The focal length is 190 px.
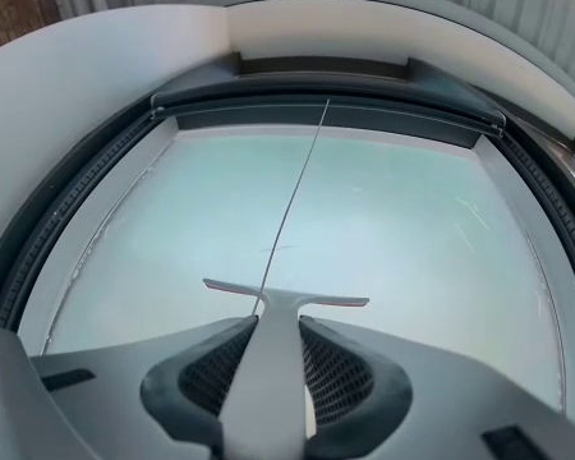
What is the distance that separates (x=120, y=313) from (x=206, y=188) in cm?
22.4

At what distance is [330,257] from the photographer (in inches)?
8.62

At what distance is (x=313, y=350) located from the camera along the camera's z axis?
91 millimetres

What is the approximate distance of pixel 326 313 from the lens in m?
0.161

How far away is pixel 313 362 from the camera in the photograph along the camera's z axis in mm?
90

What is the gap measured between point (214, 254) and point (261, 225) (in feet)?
0.233

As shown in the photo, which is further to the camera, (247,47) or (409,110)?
(247,47)

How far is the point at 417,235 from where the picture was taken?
229 mm

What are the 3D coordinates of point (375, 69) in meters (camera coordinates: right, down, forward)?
(0.437, -0.780, 0.730)

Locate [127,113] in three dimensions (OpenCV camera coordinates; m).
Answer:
(-0.356, -0.258, 0.309)

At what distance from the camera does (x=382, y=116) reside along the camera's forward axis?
1.128 ft

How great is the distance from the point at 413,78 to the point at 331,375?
3.645 feet

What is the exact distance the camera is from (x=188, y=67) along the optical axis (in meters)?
0.509

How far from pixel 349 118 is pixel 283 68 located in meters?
0.735

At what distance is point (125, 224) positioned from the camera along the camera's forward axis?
269mm

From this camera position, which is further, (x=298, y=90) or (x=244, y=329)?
(x=298, y=90)

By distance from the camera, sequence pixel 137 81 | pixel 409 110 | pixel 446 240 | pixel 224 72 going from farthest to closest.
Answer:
pixel 224 72, pixel 137 81, pixel 409 110, pixel 446 240

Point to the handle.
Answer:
(262,385)
